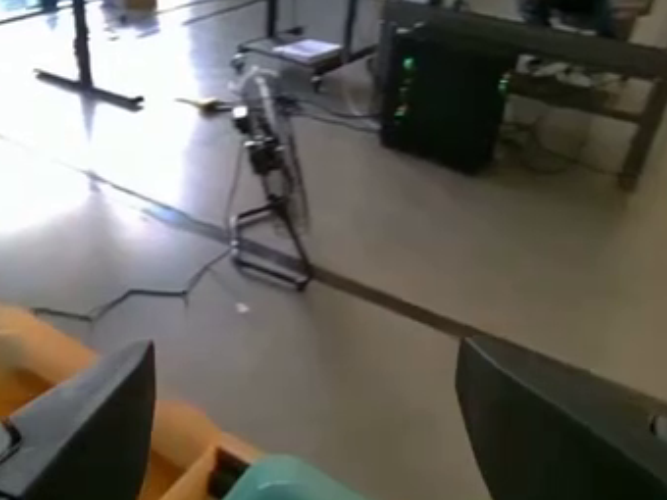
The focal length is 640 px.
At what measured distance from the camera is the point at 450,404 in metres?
1.643

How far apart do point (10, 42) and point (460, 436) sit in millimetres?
3416

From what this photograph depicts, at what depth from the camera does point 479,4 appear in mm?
3220

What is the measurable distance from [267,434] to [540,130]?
2373 mm

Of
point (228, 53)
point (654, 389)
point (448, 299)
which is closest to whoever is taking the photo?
point (654, 389)

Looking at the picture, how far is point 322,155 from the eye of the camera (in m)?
2.799

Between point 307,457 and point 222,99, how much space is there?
2198 millimetres

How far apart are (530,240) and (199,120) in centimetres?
156.1

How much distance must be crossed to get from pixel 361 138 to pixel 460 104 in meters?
0.486

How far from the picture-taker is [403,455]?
1.487 metres

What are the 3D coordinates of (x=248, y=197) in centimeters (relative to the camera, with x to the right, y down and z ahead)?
(-33.1, -20.3, 241.0)

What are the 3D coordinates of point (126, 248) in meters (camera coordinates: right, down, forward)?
(-0.685, -0.007, 2.033)

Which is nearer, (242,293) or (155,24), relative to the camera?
(242,293)

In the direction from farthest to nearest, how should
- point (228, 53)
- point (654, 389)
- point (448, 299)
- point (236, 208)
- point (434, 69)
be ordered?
point (228, 53) → point (434, 69) → point (236, 208) → point (448, 299) → point (654, 389)

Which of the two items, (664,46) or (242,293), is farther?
(664,46)

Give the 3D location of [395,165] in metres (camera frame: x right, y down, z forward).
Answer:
(0.257, -0.366, 2.802)

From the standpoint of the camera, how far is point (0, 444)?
6.4 cm

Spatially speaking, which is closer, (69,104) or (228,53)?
(69,104)

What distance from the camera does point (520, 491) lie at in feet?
0.294

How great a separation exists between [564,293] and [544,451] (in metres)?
2.161

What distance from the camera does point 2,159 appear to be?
2.436 meters

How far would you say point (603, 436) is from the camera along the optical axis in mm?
73

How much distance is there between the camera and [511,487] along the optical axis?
0.092m
